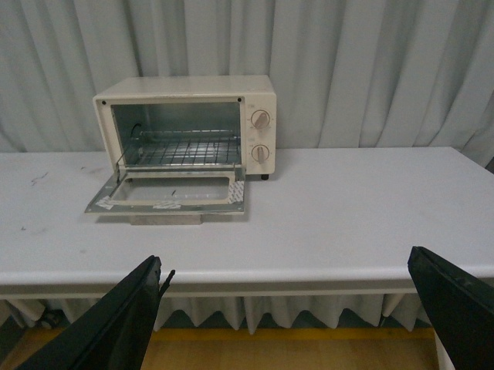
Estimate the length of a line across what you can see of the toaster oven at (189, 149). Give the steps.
Physical size ≈ 34.8 cm
Edge pixels: (106, 150), (275, 148)
Apparent size = sqrt((275 - 106)^2 + (150 - 148)^2) = 169 px
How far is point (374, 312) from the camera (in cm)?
100.9
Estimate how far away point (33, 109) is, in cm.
78.6
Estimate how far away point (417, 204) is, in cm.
61.2
